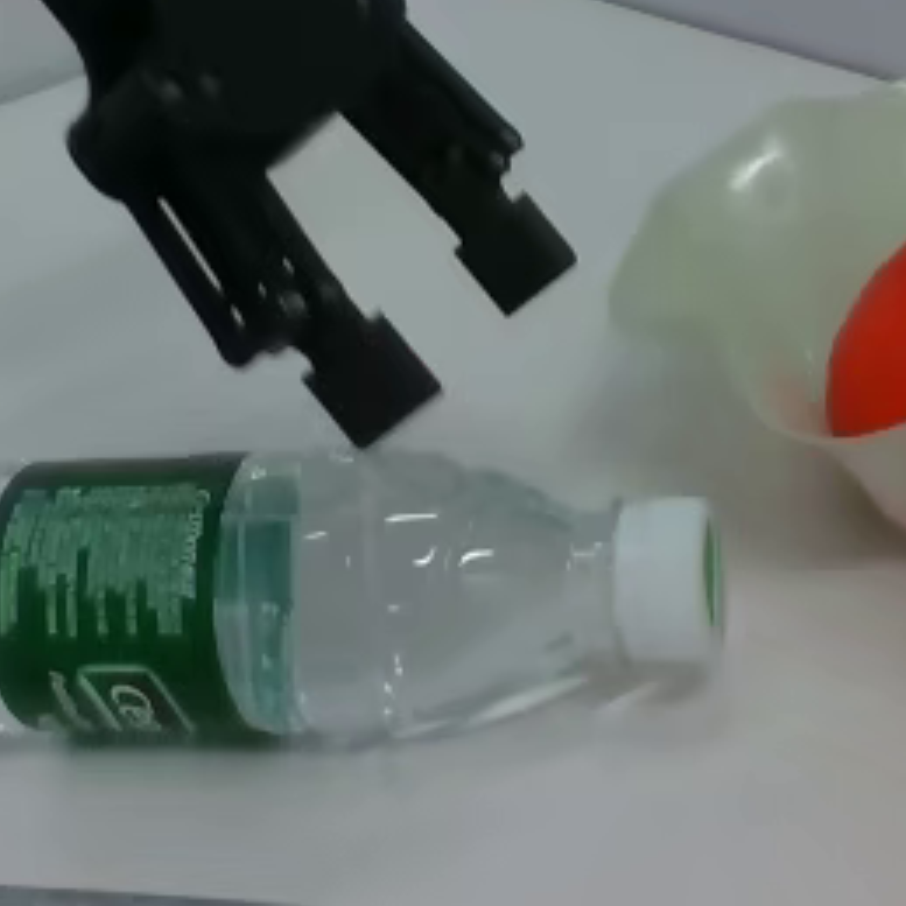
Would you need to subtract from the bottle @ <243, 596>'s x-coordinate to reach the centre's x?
no
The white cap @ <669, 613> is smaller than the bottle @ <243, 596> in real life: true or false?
true
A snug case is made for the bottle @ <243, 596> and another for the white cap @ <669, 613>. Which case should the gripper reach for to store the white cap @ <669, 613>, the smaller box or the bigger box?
the smaller box
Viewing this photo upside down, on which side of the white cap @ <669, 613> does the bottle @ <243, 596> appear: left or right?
right
